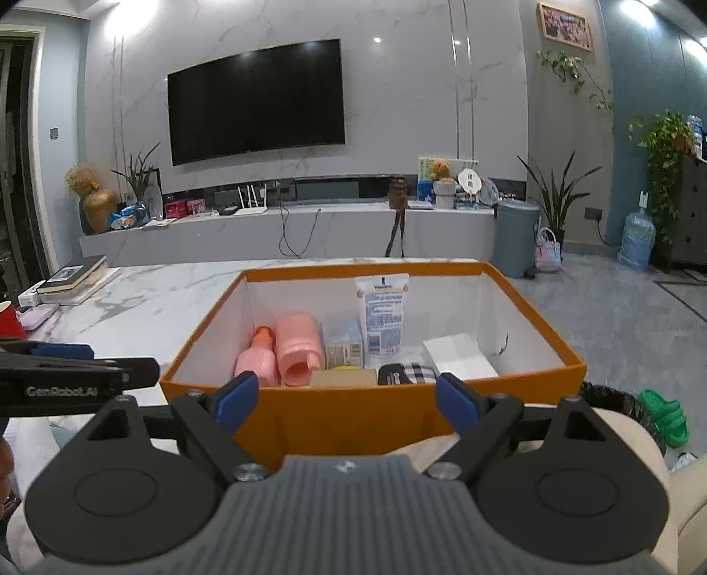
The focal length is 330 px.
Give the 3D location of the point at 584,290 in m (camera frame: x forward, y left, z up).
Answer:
(1.496, -1.311, 0.042)

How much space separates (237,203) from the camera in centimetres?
206.8

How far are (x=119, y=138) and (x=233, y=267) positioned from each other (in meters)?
2.24

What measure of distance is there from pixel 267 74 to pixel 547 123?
5.980 feet

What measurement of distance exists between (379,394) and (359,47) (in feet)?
7.01

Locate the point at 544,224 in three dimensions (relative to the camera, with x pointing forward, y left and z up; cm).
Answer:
(184.4, -127.5, 47.4)

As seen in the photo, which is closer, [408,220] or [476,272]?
[476,272]

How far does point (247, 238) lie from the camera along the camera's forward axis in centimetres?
194.2

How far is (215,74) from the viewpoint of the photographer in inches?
64.62

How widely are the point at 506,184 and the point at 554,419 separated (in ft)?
7.28

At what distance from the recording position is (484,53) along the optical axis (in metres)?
1.54

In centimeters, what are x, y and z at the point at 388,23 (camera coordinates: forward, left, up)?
(152.3, -24.8, 170.7)

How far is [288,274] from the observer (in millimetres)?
378

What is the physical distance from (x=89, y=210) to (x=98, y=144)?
1.917ft

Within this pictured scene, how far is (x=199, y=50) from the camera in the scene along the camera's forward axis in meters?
1.63

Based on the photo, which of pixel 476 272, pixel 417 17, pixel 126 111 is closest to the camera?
pixel 476 272

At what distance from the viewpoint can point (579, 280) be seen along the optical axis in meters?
1.62

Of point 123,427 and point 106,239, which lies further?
point 106,239

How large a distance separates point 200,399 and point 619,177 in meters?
2.78

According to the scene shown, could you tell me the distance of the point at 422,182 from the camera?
1.94m

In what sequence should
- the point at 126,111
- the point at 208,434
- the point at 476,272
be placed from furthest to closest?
1. the point at 126,111
2. the point at 476,272
3. the point at 208,434

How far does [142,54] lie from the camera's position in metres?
1.62

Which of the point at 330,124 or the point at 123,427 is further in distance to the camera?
the point at 330,124
